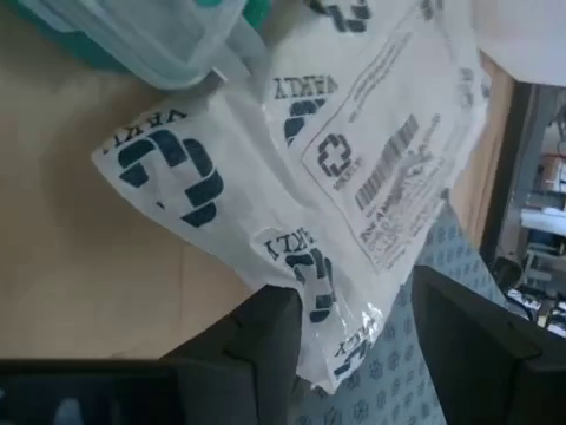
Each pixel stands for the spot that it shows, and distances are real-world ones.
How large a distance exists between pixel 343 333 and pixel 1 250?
10.0 centimetres

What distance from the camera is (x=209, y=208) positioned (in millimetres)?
95

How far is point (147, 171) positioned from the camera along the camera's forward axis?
0.088 m

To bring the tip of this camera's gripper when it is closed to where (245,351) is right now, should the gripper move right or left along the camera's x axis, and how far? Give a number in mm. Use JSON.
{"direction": "left", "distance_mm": 27}

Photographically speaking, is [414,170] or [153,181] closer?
[153,181]

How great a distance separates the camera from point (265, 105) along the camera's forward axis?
0.332 feet

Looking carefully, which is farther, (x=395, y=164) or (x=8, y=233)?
(x=395, y=164)

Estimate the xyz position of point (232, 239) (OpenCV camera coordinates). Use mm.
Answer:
(-13, 7, 99)

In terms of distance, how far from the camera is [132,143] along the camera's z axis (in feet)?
0.282

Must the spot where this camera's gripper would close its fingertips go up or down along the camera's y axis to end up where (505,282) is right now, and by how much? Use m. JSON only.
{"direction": "down", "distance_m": 0.077}

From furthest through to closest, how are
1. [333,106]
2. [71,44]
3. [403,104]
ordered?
[403,104], [333,106], [71,44]

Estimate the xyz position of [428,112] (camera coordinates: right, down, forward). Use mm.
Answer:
(61, -42, 155)

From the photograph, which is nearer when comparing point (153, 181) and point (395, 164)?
point (153, 181)

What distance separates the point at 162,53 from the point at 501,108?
441 millimetres

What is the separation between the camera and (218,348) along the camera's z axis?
6.2cm

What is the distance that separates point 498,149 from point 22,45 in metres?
0.476

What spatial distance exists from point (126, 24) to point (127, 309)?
8.2 cm

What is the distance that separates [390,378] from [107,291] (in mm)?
158

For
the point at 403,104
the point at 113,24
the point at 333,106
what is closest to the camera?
the point at 113,24

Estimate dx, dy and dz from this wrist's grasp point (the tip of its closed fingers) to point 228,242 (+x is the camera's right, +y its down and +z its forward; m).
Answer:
(-0.035, -0.011, -0.008)

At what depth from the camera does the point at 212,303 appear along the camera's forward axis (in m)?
0.145

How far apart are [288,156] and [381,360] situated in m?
0.140

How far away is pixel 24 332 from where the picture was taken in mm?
99

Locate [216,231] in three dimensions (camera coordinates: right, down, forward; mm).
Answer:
(-16, 5, 98)

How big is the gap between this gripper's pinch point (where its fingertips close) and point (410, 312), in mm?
126

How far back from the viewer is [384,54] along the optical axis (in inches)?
5.13

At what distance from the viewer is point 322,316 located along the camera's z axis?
12.2cm
